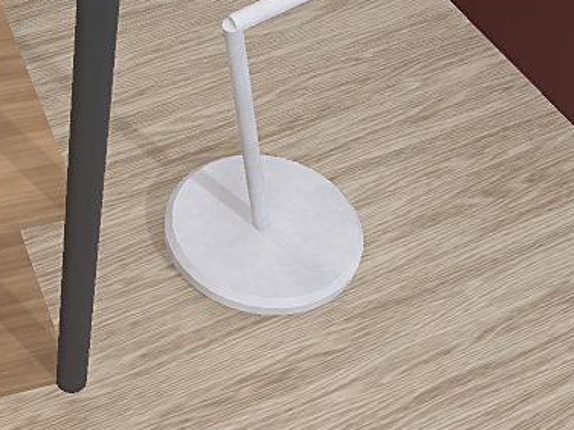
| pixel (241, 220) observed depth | 94.7 cm |
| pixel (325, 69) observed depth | 109.5 cm |
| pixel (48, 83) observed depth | 103.2 cm |
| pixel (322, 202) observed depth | 97.2 cm |
